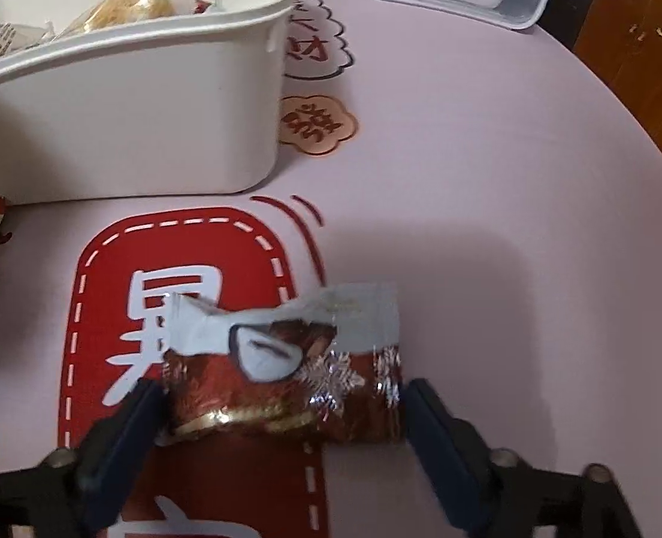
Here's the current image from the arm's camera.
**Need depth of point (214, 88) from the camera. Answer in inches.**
4.1 in

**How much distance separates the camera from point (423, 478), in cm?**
10.9 cm

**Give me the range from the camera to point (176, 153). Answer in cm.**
12.9 cm

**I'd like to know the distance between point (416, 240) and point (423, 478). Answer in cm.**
9.8 cm

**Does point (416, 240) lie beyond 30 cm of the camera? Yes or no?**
No

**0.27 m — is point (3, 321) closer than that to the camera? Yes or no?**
Yes

